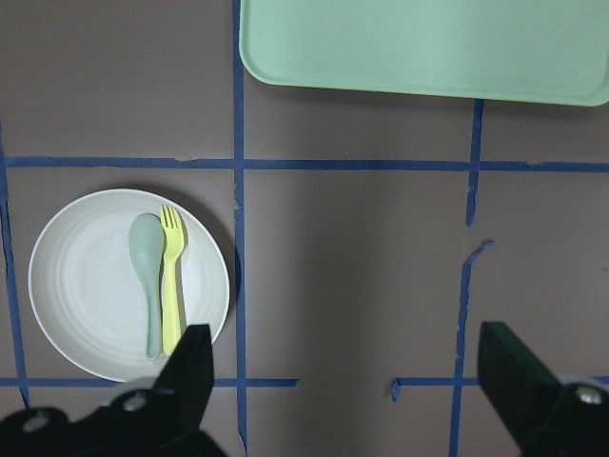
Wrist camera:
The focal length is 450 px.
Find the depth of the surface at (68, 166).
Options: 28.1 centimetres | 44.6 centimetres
44.6 centimetres
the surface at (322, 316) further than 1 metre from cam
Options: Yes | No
No
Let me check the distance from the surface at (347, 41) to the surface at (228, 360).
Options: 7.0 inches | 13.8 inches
13.8 inches
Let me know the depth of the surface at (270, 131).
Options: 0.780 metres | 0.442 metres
0.442 metres
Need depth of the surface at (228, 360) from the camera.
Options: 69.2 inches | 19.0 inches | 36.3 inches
19.0 inches
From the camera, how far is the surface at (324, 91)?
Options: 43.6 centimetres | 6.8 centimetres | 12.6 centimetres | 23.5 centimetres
43.6 centimetres
